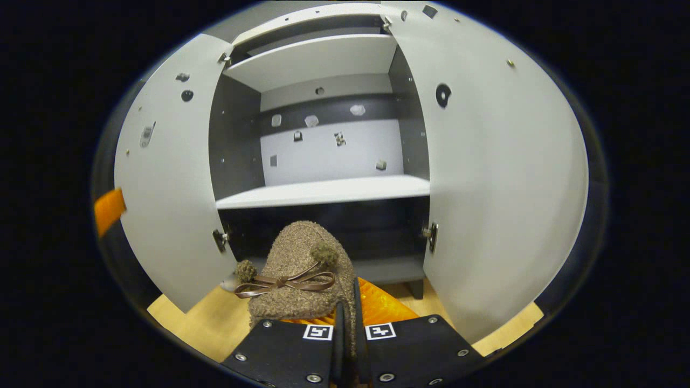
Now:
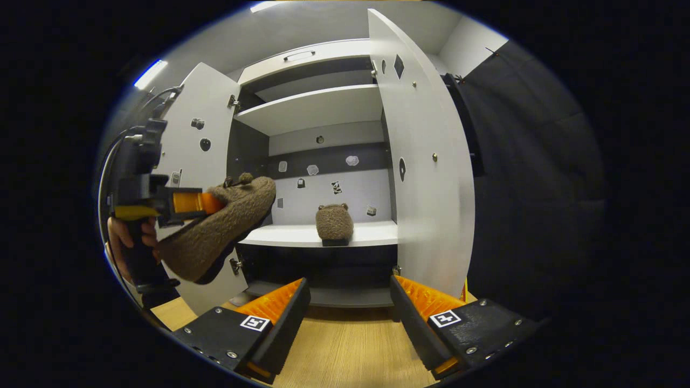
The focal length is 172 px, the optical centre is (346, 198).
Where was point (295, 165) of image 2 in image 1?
[291, 117]
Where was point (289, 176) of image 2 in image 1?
[284, 129]
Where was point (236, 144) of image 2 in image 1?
[223, 98]
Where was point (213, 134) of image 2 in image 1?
[198, 87]
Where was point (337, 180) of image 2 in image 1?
[340, 130]
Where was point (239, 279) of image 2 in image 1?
[227, 257]
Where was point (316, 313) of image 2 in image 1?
hidden
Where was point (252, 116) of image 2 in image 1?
[243, 70]
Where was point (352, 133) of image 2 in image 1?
[356, 83]
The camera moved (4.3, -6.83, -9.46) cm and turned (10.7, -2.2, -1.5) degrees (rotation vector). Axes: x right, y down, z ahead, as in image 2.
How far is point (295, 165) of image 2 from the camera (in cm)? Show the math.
Same point in image 1: (291, 117)
Lens distortion: too large to triangulate
Estimated depth ≈ 69.8 cm
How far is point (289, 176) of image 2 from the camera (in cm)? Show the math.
Same point in image 1: (284, 129)
Lens distortion: too large to triangulate
Estimated depth ≈ 70.2 cm
